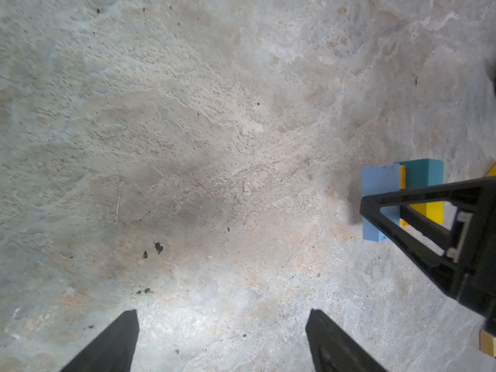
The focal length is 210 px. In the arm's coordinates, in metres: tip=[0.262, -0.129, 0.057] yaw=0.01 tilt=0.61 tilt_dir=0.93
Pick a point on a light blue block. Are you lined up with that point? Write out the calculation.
Light blue block: at (380, 178)
Spot straight below the gripper: (190, 281)
Offset right in the image: about 0.164 m
Offset up in the image: about 0.069 m
Image right, in the arm's axes = (cos(yaw), sin(yaw)) = (cos(0.01), sin(0.01)) = (1.000, 0.010)
Image up, in the arm's axes = (-sin(yaw), cos(yaw)) = (-0.010, 1.000)
Move = offset right * image right + offset up * image up = 0.164 * (1.000, 0.010) + 0.069 * (-0.010, 1.000) = (0.163, 0.071) m
Target = tip + move = (0.262, -0.129) + (0.163, 0.071) = (0.425, -0.058) m
Length of the move = sqrt(0.163^2 + 0.071^2) = 0.178 m
Lined up (within 0.02 m)? 0.178 >= 0.02, so no
